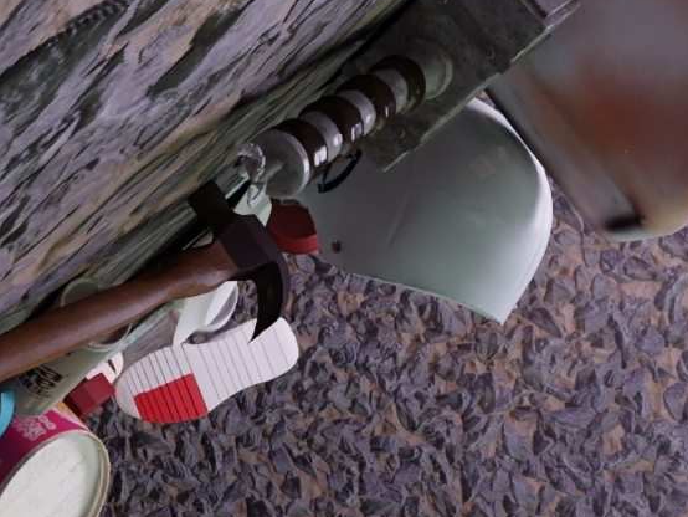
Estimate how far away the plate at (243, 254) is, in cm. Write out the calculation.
Edge pixels: (208, 181), (278, 320)
Physical size ≈ 14.4 cm
Size in the image = √((278 - 208)² + (320 - 181)²) = 156 px
Focal length ≈ 1140 px
Depth = focal length × physical size / size in the image = 1140 × 14.4 / 156 = 105.2 cm
